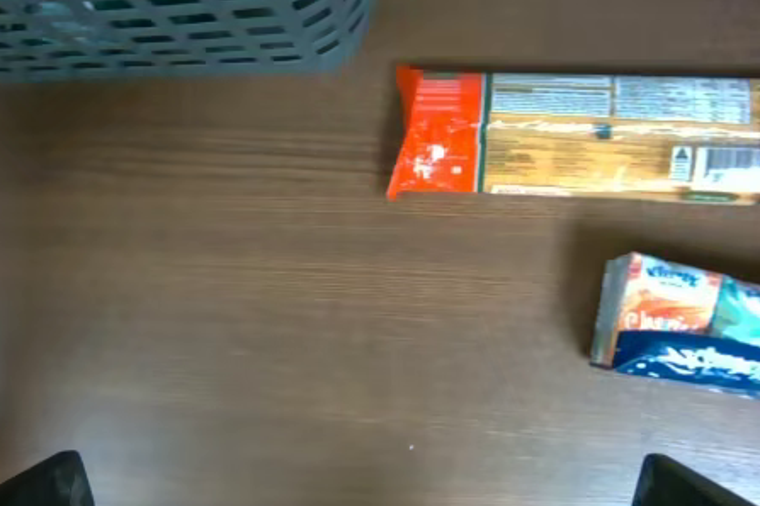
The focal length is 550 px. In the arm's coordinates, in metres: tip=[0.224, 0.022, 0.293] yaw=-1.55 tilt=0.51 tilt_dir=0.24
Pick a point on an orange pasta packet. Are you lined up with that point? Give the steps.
Orange pasta packet: at (669, 138)
Where the gripper would land: (416, 358)
Offset right in the image ≈ 0.161 m
Offset up in the image ≈ 0.144 m
Image right, in the arm's axes = (cos(yaw), sin(yaw)) = (cos(-1.55), sin(-1.55)) = (0.021, -1.000)
Image up, in the arm's axes = (-sin(yaw), cos(yaw)) = (1.000, 0.021)
Move = offset right * image right + offset up * image up = 0.161 * (0.021, -1.000) + 0.144 * (1.000, 0.021) = (0.147, -0.158) m
New position = tip + move = (0.224, 0.022) + (0.147, -0.158) = (0.371, -0.136) m
Length of the move = sqrt(0.147^2 + (-0.158)^2) = 0.216 m
Lined up (within 0.02 m)? 0.216 >= 0.02, so no
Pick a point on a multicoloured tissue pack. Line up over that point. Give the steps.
Multicoloured tissue pack: at (699, 328)
Where the gripper would land: (416, 358)
Offset right in the image ≈ 0.164 m
Offset up in the image ≈ 0.025 m
Image right, in the arm's axes = (cos(yaw), sin(yaw)) = (cos(-1.55), sin(-1.55)) = (0.021, -1.000)
Image up, in the arm's axes = (-sin(yaw), cos(yaw)) = (1.000, 0.021)
Move = offset right * image right + offset up * image up = 0.164 * (0.021, -1.000) + 0.025 * (1.000, 0.021) = (0.028, -0.163) m
New position = tip + move = (0.224, 0.022) + (0.028, -0.163) = (0.252, -0.141) m
Length of the move = sqrt(0.028^2 + (-0.163)^2) = 0.165 m
Lined up before moving (within 0.02 m)? 0.165 >= 0.02, so no
